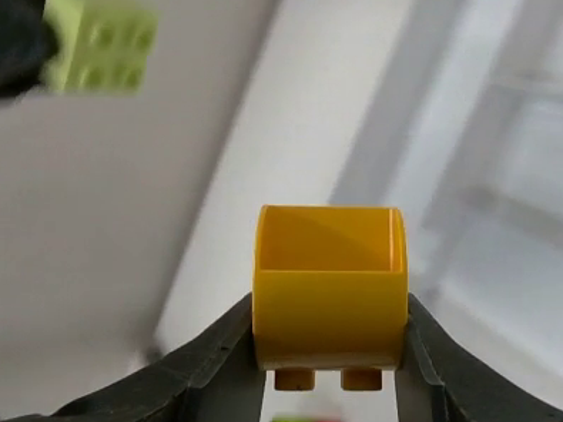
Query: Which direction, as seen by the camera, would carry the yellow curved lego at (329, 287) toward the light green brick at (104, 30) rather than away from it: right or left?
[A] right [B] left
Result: B
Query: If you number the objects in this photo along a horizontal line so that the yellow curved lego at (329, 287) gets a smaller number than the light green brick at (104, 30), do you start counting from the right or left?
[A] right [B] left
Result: A
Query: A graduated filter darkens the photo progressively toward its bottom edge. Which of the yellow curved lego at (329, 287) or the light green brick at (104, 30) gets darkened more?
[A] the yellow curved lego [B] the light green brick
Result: A
